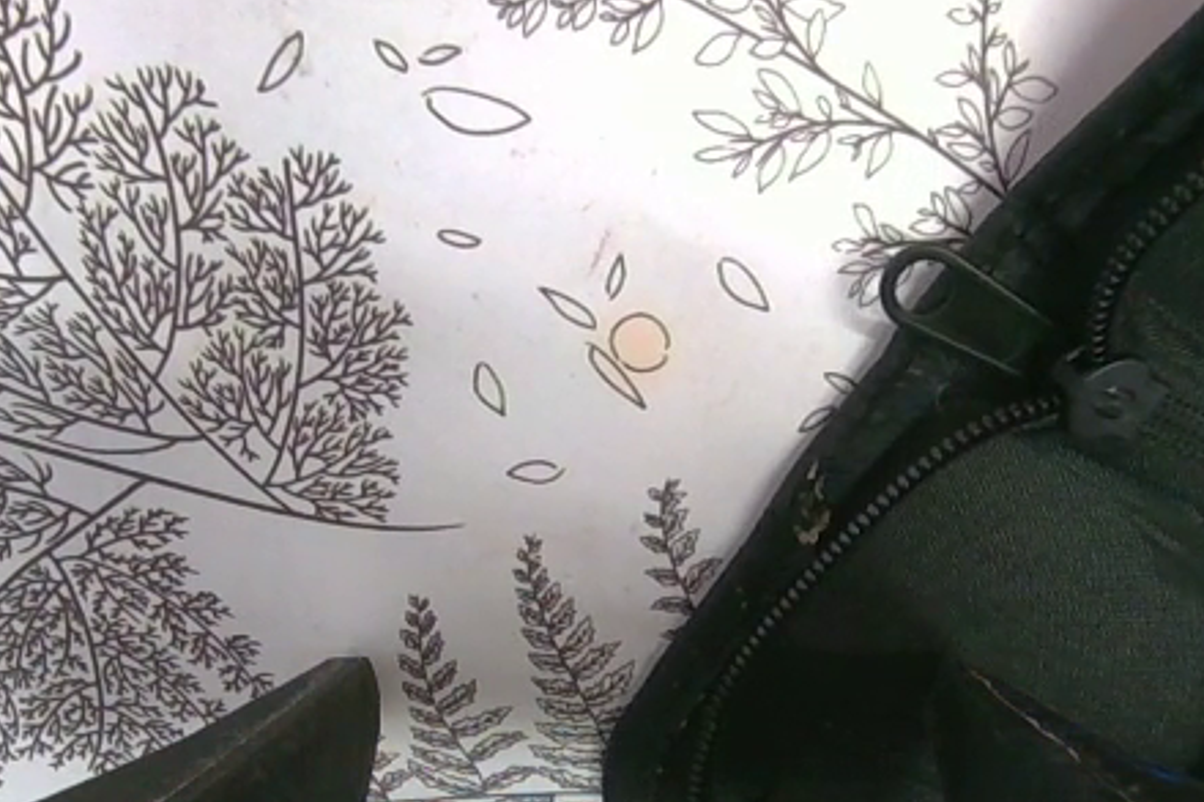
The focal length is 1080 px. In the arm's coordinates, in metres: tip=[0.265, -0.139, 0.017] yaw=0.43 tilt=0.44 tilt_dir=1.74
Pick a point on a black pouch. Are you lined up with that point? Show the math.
Black pouch: pixel (1188, 485)
Going straight down, the gripper lands at: (654, 680)
Gap right in the image ≈ 0.069 m
Gap up in the image ≈ 0.030 m
Image right, in the arm's axes = (cos(yaw), sin(yaw)) = (cos(0.43), sin(0.43)) = (0.909, 0.417)
Image up, in the arm's axes = (-sin(yaw), cos(yaw)) = (-0.417, 0.909)
Move = gap right * image right + gap up * image up = 0.069 * (0.909, 0.417) + 0.030 * (-0.417, 0.909) = (0.050, 0.056) m
Target = tip + move = (0.265, -0.139) + (0.050, 0.056) = (0.315, -0.083) m
Length of the move = sqrt(0.050^2 + 0.056^2) = 0.075 m
Lined up (within 0.02 m)? 0.075 >= 0.02, so no
